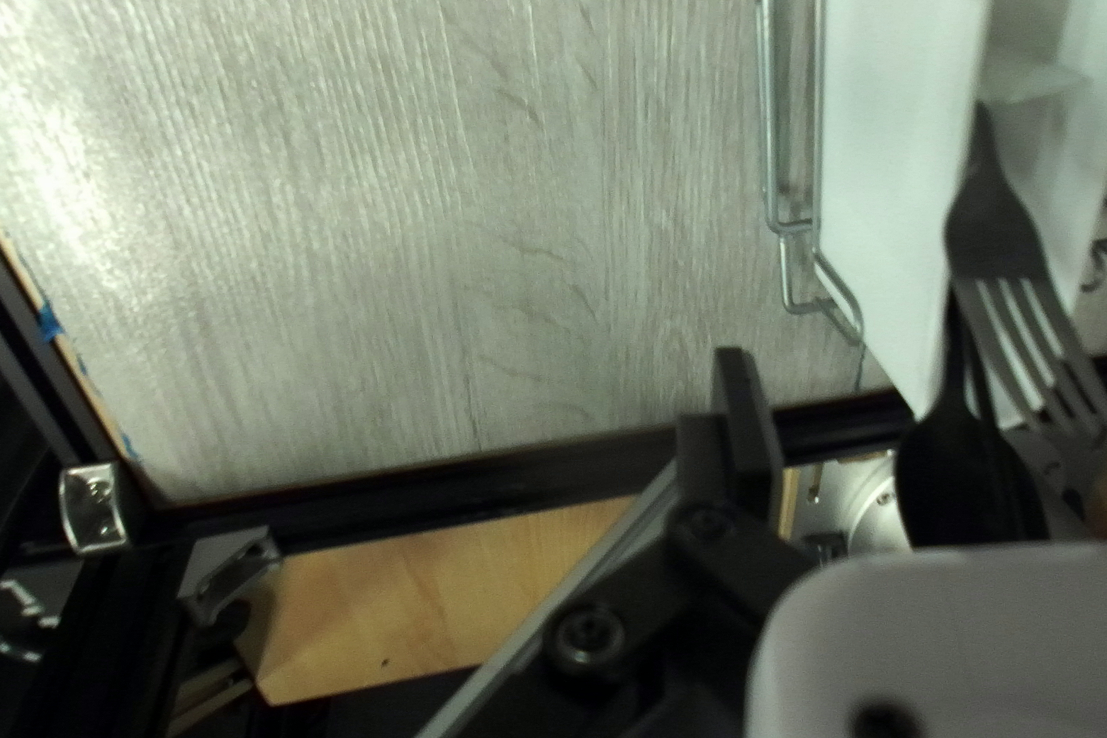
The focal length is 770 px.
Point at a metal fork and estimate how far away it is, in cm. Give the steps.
Location: (1028, 344)
Edge pixels: (970, 325), (1055, 289)
Span in the image = √((1055 - 970)² + (325 - 289)²) = 92 px
True span ≈ 2.1 cm
Distance = focal length · true span / span in the image = 770 · 2.1 / 92 = 17.6 cm
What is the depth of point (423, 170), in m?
0.259
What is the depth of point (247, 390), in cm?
29.4
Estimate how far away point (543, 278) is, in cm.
29.4
